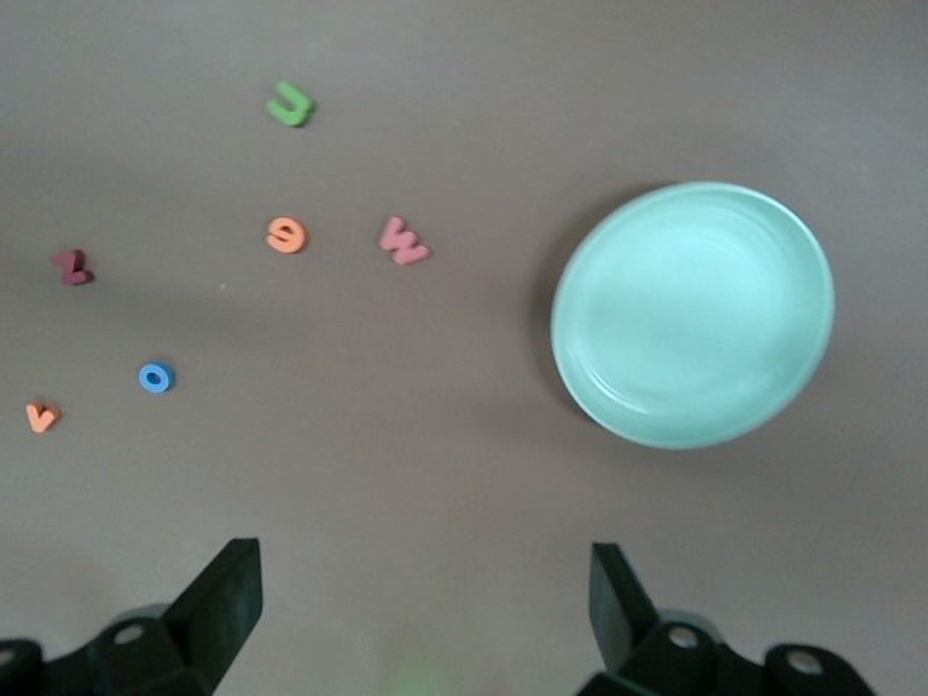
1. How far would the fingers have to move in a straight line to touch the green plate @ 692,312 (centimeters)? Leave out the unit.
32.7
